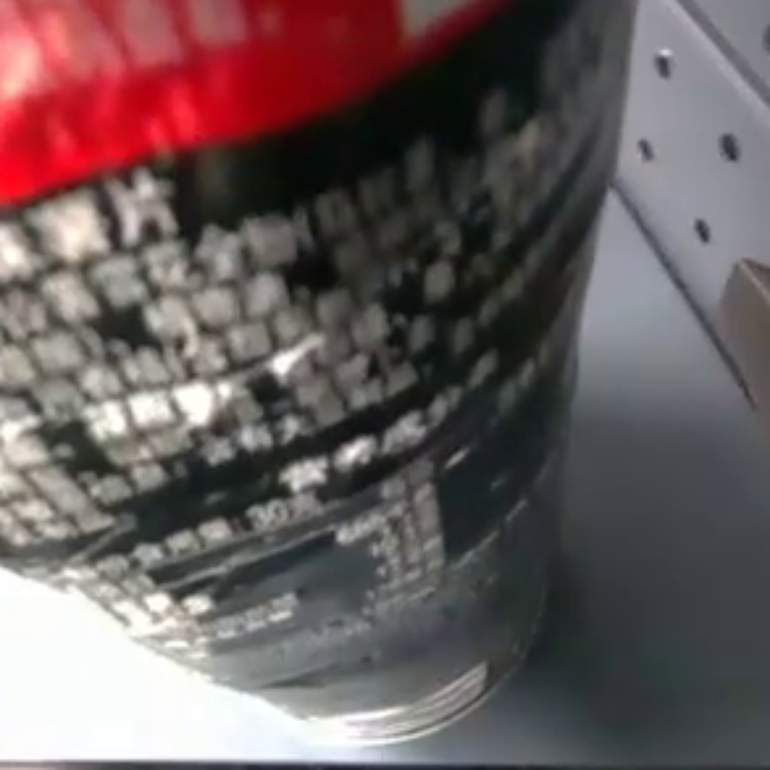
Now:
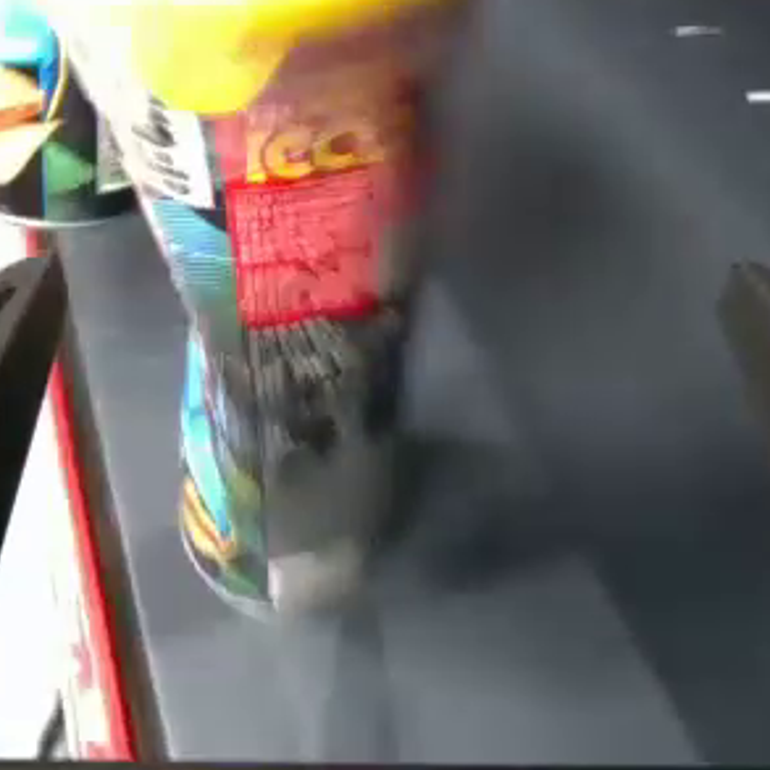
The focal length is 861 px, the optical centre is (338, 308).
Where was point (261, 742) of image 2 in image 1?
out of view
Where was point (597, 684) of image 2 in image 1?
out of view
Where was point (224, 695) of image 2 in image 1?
out of view
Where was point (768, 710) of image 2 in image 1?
out of view
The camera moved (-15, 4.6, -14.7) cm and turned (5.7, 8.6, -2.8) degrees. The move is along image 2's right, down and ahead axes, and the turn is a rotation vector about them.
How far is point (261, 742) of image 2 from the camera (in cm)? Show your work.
In image 1: out of view, so can't triangulate
Depth by eye ≈ 23.7 cm
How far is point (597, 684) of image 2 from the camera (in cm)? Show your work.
In image 1: out of view, so can't triangulate
Depth by eye ≈ 25.2 cm
